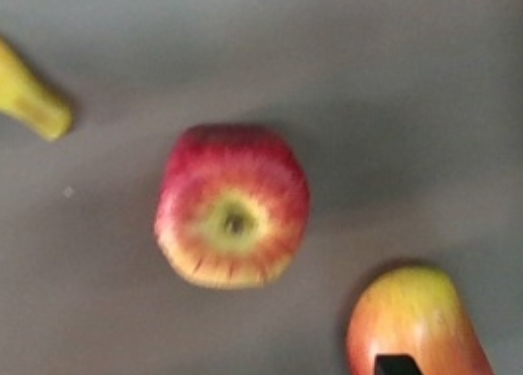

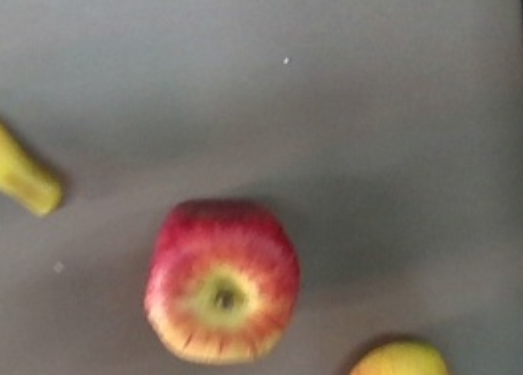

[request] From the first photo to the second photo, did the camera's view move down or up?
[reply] up
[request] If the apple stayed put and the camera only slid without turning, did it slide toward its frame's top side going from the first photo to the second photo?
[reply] yes
